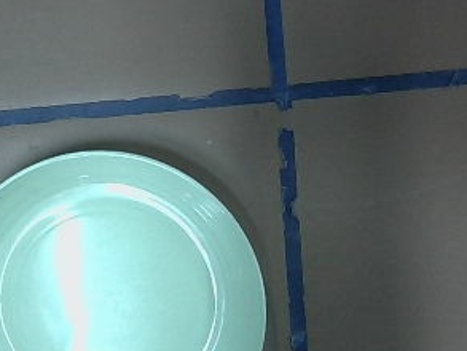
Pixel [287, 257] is 0mm above the table.
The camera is 469mm above the table.
